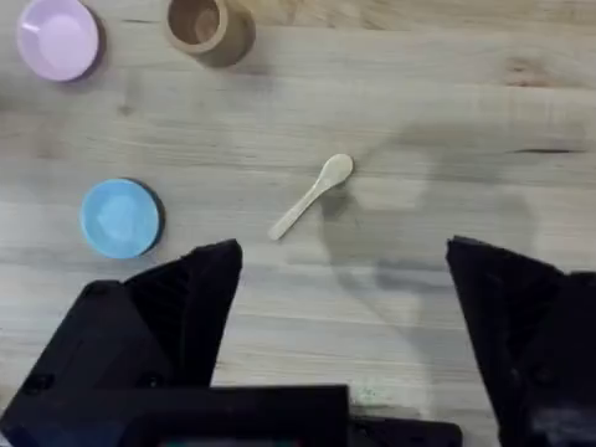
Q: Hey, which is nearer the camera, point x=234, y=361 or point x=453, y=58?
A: It looks like point x=453, y=58 is nearer.
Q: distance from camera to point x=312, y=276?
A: That's 0.452 meters.
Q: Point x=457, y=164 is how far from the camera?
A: About 0.417 meters from the camera.
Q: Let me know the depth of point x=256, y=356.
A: Its depth is about 0.471 meters.
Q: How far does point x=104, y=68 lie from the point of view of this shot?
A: Depth: 0.457 meters.
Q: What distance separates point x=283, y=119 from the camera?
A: That's 0.437 meters.
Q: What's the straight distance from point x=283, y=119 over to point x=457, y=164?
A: Straight line: 0.171 meters.
